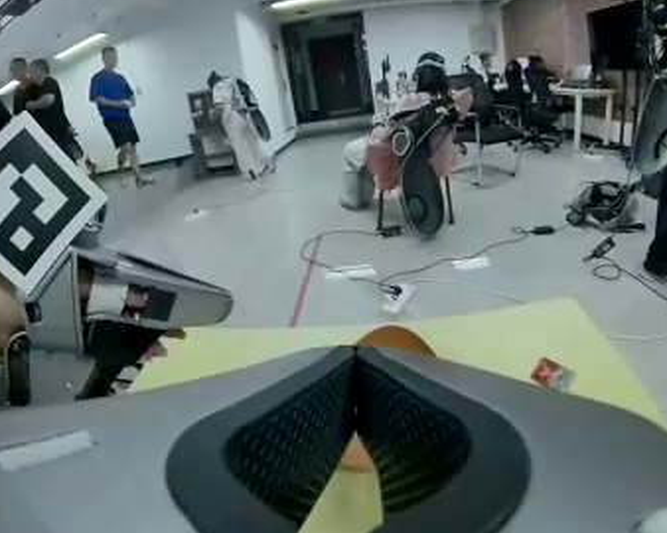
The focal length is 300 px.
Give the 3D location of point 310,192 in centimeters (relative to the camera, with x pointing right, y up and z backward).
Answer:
(-22.7, 70.8, -283.5)

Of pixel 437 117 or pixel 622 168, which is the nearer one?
pixel 437 117

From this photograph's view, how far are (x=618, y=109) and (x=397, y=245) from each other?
3384 millimetres

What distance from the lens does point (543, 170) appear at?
236.9 cm

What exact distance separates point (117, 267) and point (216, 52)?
4.682m

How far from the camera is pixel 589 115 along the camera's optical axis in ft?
9.249

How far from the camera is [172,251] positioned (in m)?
2.200

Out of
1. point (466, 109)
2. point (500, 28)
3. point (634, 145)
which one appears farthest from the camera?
point (500, 28)

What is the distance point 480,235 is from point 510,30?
5.501 meters

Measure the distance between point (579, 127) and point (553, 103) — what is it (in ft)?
2.312

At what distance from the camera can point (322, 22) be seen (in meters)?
4.103

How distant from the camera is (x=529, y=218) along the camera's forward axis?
5.652 feet

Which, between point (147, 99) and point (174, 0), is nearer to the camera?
point (174, 0)

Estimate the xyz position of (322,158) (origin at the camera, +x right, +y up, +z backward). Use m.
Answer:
(-0.165, 1.473, -3.944)

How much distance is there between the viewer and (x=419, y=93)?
1.457 meters

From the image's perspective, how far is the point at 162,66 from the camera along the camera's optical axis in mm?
3540

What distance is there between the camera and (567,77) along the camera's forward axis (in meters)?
2.913

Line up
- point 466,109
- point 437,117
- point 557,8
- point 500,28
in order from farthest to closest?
1. point 500,28
2. point 557,8
3. point 466,109
4. point 437,117

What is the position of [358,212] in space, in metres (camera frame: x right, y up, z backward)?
(0.189, 0.413, -2.271)

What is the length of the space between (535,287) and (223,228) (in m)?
2.246

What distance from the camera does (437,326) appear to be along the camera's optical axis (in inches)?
24.64

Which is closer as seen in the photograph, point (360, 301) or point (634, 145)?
point (360, 301)

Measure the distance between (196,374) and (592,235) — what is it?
2.005m
